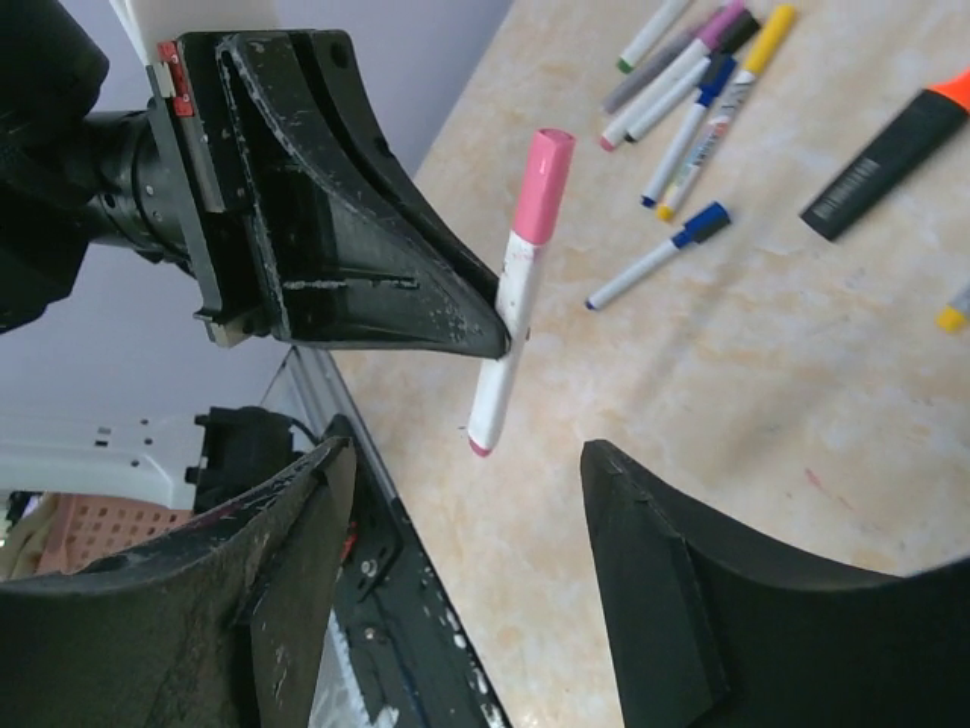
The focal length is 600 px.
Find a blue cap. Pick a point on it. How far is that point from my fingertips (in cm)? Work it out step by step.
Where the fingertips would meet: pixel (469, 449), depth ≈ 14.9 cm
Blue cap: pixel (713, 219), depth ≈ 34.1 cm
Forward = object depth - fingertip depth = 34.1 - 14.9 = 19.2 cm
Right of the fingertips ≈ 13.5 cm
Down from the fingertips ≈ -10.6 cm
Distance = √(forward² + right² + down²) = √(19.2² + 13.5² + (-10.6)²) = 25.8 cm
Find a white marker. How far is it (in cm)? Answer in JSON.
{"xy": [550, 152], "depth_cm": 15.7}
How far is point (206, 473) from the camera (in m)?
0.44
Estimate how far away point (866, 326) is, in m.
0.27
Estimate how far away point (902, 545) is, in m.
0.24
